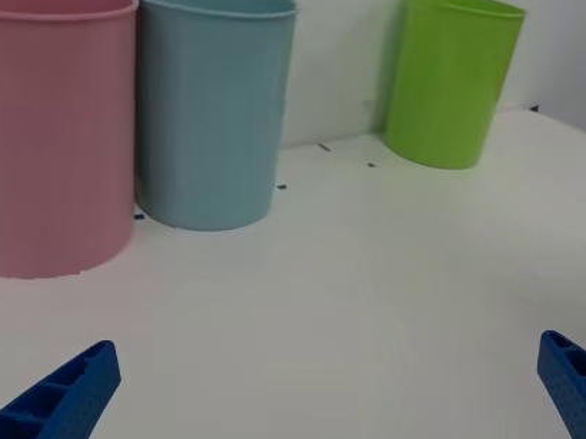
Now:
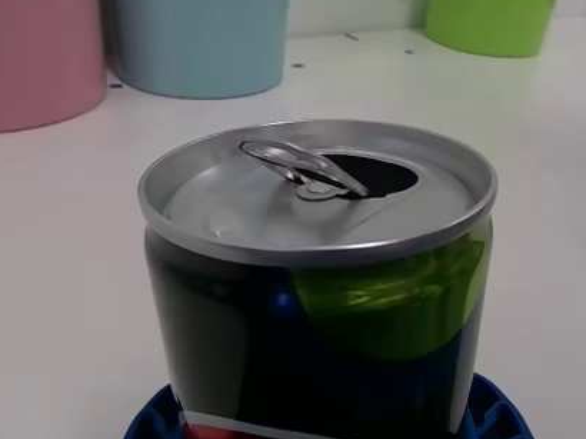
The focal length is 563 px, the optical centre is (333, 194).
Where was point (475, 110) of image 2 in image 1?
[424, 234]
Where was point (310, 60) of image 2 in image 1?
[291, 178]
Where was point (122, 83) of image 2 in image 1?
[144, 214]
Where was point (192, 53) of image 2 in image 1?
[204, 199]
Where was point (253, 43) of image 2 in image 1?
[251, 187]
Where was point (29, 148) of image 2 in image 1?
[85, 292]
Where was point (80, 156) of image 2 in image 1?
[127, 300]
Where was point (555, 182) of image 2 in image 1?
[481, 311]
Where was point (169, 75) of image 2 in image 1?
[184, 213]
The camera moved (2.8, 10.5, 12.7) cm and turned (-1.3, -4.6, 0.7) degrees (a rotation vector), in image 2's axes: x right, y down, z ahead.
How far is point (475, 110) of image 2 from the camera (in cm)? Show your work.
Same point in image 1: (424, 234)
Lens distortion: small
Corrected for the turn = (424, 234) rotated by (1.3, 4.6, -0.7) degrees = (471, 220)
Parallax in y = 220 - 110 = 110 px
Pixels from centre = 220 - 194 = 26 px
Depth = (focal length * move down - pixels from centre * move ahead) / parallax = (563 * 10.5 - 26 * 12.7) / 110 = (5911.5 - 330.2) / 110 = 5581.3 / 110 = 50.7 cm
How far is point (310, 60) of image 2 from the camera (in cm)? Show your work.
Same point in image 1: (291, 178)
Lens distortion: small
Corrected for the turn = (291, 178) rotated by (1.3, 4.6, -0.7) degrees = (336, 165)
Parallax in y = 165 - 60 = 105 px
Pixels from centre = 165 - 194 = -29 px
Depth = (focal length * move down - pixels from centre * move ahead) / parallax = (563 * 10.5 - (-29) * 12.7) / 105 = (5911.5 - (-368.3)) / 105 = 6279.8 / 105 = 59.8 cm
